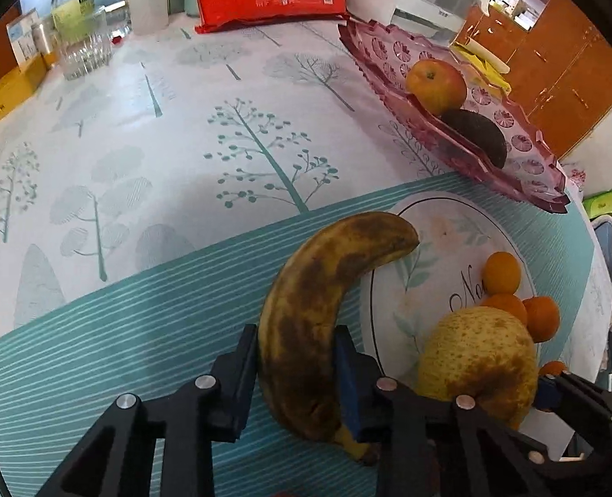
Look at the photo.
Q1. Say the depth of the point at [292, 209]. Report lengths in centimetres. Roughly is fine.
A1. 16 cm

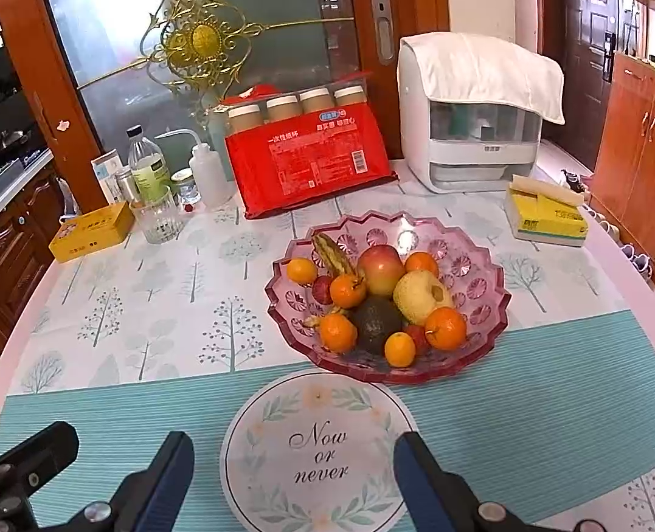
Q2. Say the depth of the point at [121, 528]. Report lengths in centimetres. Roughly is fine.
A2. 6 cm

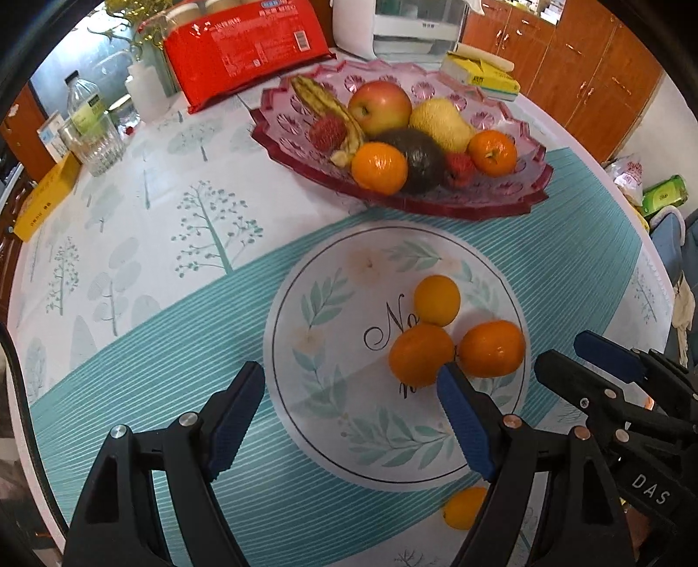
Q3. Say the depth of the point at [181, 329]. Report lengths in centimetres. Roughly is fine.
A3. 18 cm

